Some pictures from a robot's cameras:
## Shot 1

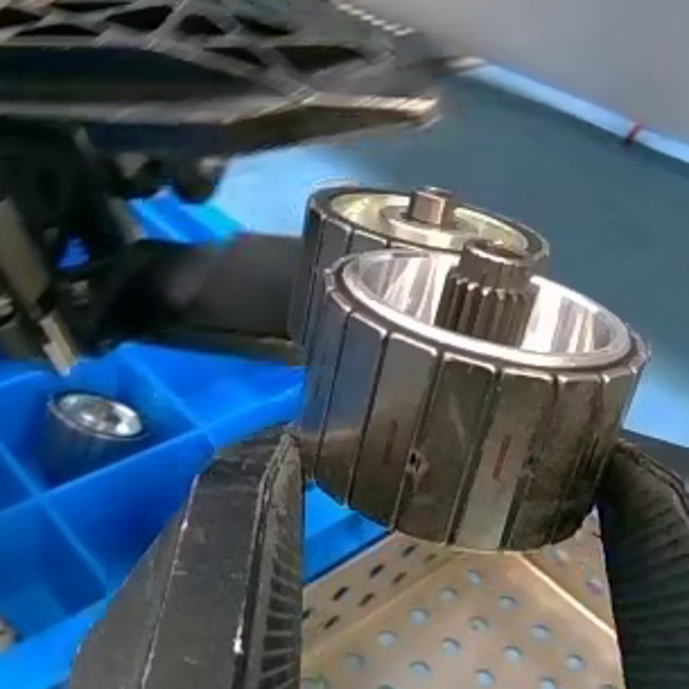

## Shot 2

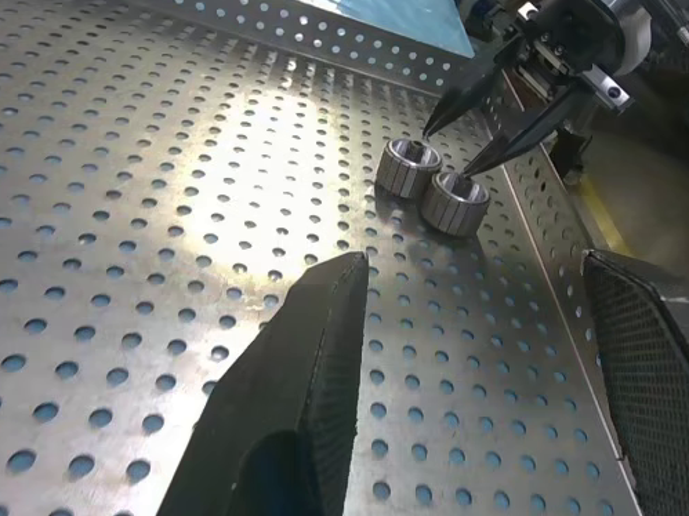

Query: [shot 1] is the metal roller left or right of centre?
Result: right
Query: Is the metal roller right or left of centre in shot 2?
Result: right
